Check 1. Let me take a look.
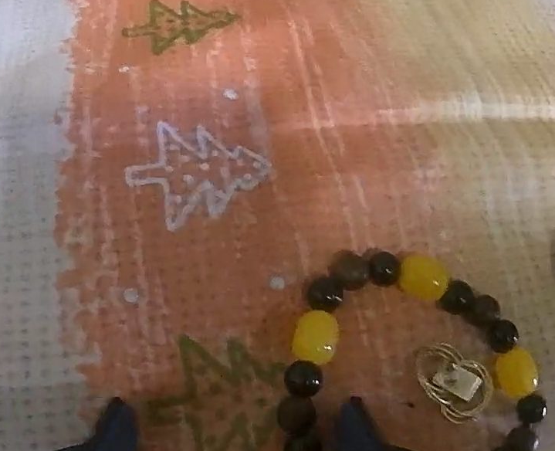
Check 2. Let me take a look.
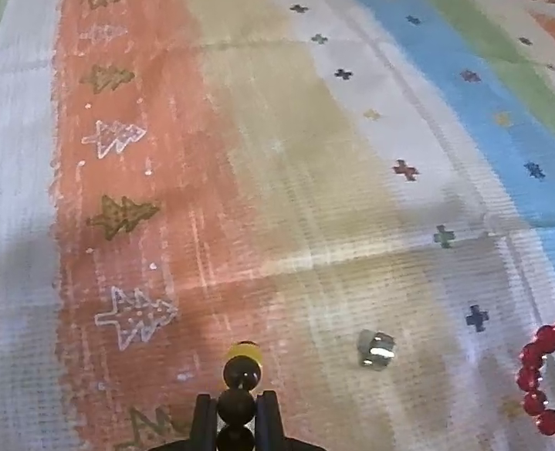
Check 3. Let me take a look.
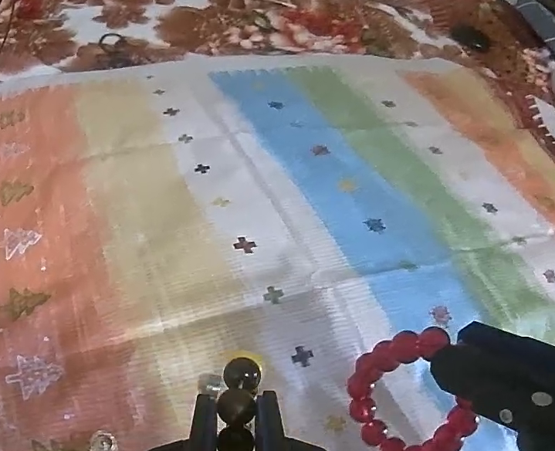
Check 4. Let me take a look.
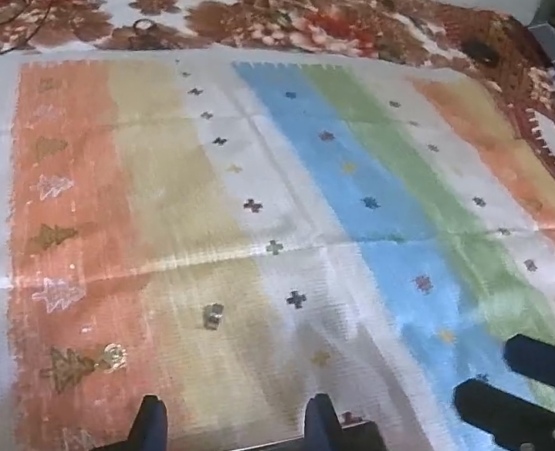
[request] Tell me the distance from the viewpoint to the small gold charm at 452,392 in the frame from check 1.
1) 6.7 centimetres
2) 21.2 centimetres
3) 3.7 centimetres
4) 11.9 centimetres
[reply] 4) 11.9 centimetres
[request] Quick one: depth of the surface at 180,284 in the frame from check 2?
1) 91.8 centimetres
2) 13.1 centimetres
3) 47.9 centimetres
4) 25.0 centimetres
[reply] 4) 25.0 centimetres
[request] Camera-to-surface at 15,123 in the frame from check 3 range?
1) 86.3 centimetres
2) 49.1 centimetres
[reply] 2) 49.1 centimetres
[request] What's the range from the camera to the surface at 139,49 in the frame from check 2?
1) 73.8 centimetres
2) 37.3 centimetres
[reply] 2) 37.3 centimetres
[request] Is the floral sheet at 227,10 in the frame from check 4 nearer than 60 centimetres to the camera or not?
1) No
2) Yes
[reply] 1) No
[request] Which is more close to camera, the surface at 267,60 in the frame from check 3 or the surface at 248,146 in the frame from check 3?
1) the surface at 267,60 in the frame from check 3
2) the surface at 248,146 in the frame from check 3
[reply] 2) the surface at 248,146 in the frame from check 3
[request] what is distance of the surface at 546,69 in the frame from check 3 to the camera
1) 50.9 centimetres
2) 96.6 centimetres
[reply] 2) 96.6 centimetres
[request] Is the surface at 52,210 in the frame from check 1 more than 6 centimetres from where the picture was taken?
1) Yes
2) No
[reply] 1) Yes
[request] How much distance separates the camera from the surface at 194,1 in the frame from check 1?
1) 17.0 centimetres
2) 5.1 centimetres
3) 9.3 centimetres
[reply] 1) 17.0 centimetres
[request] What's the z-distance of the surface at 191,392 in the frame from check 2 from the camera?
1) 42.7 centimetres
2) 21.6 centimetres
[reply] 2) 21.6 centimetres
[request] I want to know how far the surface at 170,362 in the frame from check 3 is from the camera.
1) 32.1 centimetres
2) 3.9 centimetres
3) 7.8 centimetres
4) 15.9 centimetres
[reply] 1) 32.1 centimetres
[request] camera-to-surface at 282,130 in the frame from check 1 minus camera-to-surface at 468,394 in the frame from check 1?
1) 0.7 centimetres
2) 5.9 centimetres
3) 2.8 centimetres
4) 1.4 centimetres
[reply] 3) 2.8 centimetres
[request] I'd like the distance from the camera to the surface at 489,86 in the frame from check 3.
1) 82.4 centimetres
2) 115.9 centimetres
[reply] 1) 82.4 centimetres
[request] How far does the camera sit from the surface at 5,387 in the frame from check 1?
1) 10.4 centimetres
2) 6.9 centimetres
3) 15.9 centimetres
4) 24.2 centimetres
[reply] 1) 10.4 centimetres
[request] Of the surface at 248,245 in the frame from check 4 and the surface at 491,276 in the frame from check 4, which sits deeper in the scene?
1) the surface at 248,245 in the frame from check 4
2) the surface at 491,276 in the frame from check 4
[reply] 2) the surface at 491,276 in the frame from check 4
